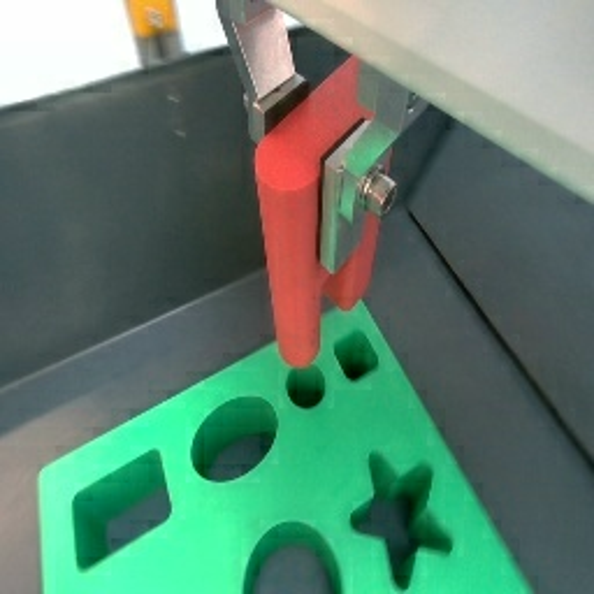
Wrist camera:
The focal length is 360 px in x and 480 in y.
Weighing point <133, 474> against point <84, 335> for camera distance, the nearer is point <133, 474>.
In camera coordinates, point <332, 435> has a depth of 226 mm.
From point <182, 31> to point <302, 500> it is 288 mm.
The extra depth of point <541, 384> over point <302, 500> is 79 mm.
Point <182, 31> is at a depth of 300 mm.
